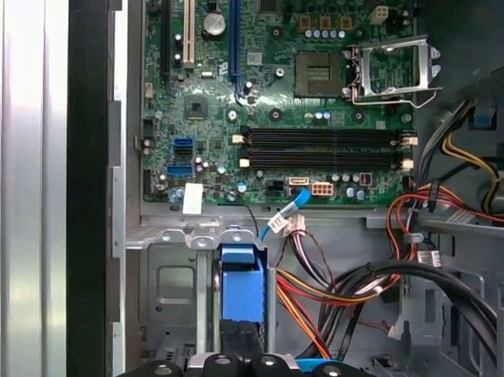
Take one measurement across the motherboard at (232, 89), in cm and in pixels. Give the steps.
Actual size ≈ 22.2 cm
Endpoints: (144, 89), (387, 89)
Size in the image = 387 - 144 = 243 px
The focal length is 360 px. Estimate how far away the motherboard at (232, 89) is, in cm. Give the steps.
Distance from the camera = focal length × actual size / size in the image = 360 × 22.2 / 243 = 32.9 cm
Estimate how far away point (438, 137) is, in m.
0.315
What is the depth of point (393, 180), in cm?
33.0
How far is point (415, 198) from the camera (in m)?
0.321
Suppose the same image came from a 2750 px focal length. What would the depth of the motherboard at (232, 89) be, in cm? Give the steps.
Distance from the camera = focal length × actual size / size in the image = 2750 × 22.2 / 243 = 251.2 cm
